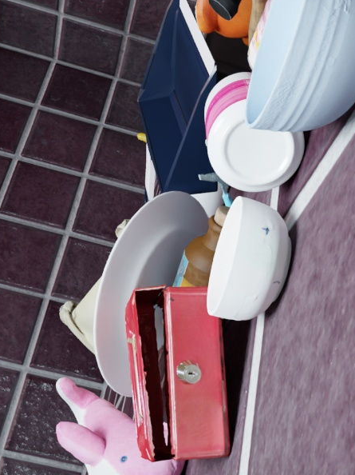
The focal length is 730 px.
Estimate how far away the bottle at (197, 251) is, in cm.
80.1
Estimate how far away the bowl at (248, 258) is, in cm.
63.3
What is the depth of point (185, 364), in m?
0.657
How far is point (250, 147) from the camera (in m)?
0.685
